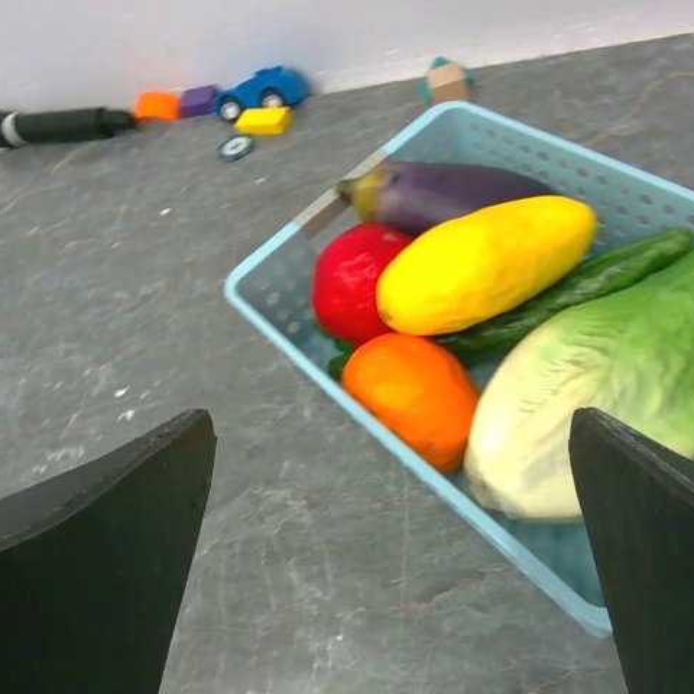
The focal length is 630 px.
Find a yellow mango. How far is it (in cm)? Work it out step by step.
Pixel: (500, 252)
Edge pixels: (378, 307), (596, 215)
Size in the image = √((596 − 378)² + (307 − 215)²) = 237 px
True size ≈ 12.3 cm
Depth = focal length × true size / size in the image = 630 × 12.3 / 237 = 32.7 cm
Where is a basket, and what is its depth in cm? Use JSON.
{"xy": [457, 133], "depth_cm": 43.8}
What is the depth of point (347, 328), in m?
0.36
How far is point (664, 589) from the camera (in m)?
0.10
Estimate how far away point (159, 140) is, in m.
0.67
